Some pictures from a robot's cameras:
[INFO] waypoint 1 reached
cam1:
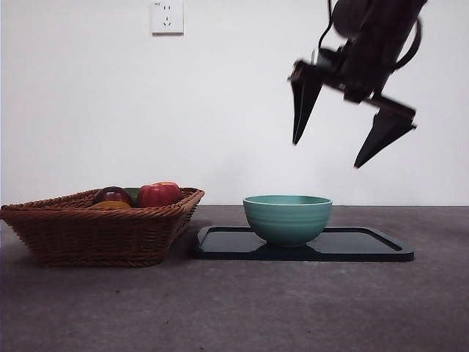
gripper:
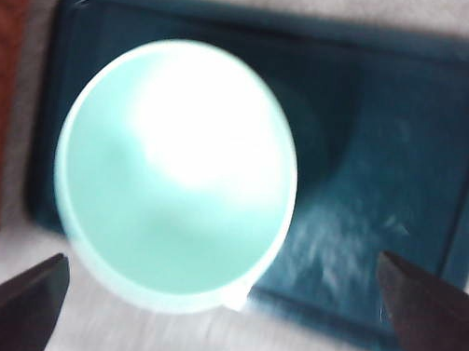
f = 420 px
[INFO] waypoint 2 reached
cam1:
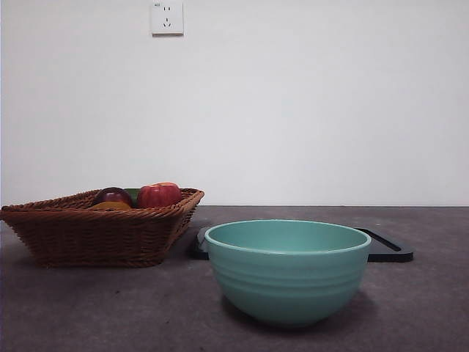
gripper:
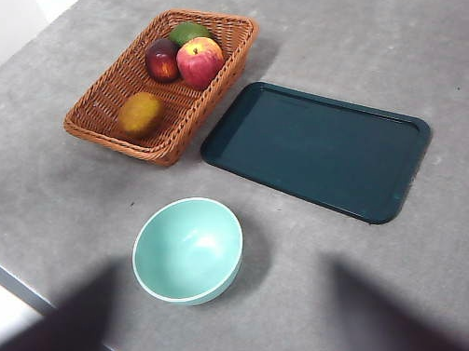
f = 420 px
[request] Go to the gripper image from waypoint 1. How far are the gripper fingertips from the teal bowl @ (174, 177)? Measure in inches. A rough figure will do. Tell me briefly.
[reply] 5 inches away.
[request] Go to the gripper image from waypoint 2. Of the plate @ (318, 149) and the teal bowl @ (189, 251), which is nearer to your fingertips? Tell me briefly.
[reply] Looks like the teal bowl.
